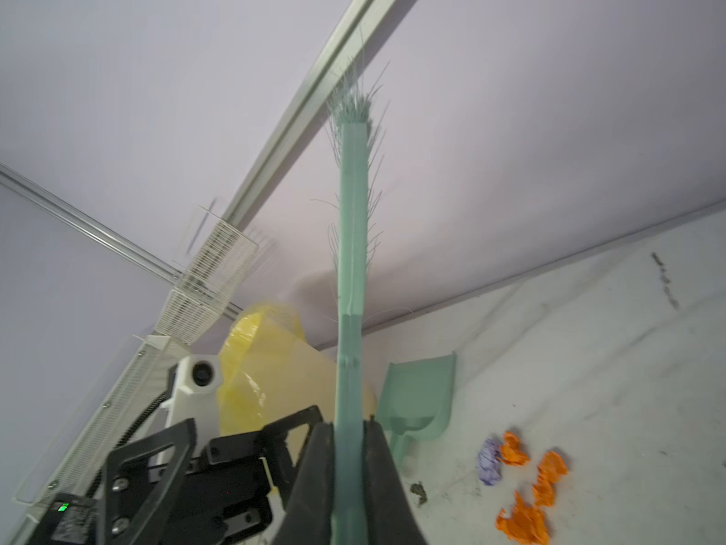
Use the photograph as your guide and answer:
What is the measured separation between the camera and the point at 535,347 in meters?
0.408

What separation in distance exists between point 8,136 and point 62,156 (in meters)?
0.117

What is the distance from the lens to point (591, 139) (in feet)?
1.113

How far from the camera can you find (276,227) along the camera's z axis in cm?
57.5

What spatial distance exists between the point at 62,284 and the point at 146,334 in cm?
21.0

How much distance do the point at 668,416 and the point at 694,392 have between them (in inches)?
1.10

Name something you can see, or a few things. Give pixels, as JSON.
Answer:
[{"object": "wire basket", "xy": [217, 265]}]

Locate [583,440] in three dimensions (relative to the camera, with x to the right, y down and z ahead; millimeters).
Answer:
(217, 156, 323)

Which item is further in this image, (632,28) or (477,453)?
(477,453)

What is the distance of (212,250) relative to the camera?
63.1 centimetres

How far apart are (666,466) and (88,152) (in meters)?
0.893

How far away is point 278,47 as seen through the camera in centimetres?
33.2

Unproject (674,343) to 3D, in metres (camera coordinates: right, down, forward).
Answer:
(0.293, 0.062, 0.309)

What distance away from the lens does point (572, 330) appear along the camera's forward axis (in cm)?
38.5

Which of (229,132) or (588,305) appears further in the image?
(229,132)

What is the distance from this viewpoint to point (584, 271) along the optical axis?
0.410 meters

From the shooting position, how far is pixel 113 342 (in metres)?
0.707

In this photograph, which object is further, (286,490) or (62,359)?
(62,359)
